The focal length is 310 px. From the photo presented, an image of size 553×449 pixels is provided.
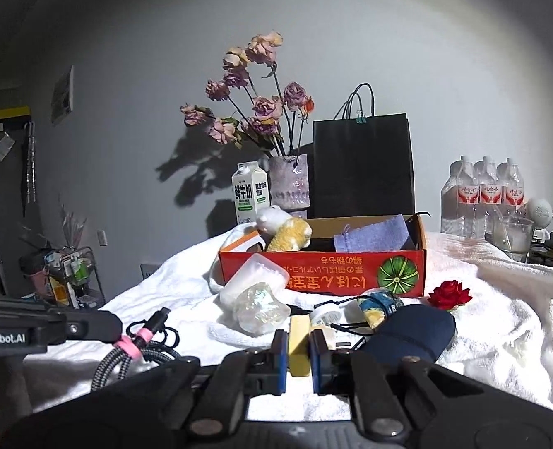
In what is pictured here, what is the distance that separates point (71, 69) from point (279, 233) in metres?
1.965

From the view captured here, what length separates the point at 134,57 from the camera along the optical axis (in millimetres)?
1195

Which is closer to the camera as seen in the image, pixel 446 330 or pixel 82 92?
pixel 446 330

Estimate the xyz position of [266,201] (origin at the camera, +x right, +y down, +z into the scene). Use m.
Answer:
(-0.027, -0.063, 0.849)

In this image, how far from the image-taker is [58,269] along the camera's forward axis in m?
1.492

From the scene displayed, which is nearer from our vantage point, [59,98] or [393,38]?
[393,38]

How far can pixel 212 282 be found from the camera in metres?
0.539

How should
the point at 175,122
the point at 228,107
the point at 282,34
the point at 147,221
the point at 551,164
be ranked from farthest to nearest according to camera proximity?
the point at 147,221
the point at 175,122
the point at 228,107
the point at 282,34
the point at 551,164

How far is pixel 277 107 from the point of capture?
27.79 inches

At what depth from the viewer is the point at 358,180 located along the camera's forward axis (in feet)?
2.383

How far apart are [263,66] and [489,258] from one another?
0.831 m

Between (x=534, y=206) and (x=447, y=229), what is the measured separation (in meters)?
0.252

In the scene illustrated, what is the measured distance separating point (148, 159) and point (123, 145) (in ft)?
0.718

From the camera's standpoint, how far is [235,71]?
2.199 ft

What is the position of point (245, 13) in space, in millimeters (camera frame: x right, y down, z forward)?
(-120, -739, 889)

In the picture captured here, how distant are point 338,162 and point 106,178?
4.169 ft

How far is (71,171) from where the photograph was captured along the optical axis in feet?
5.447

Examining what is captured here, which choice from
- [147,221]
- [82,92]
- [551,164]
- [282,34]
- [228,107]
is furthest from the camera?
[82,92]

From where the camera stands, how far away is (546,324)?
23.2 centimetres

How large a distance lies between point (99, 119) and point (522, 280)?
1.807m

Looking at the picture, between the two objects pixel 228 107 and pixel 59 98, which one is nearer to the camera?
pixel 228 107

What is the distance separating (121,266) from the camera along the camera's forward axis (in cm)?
152.7

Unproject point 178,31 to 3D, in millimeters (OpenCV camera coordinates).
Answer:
(-410, -805, 1043)
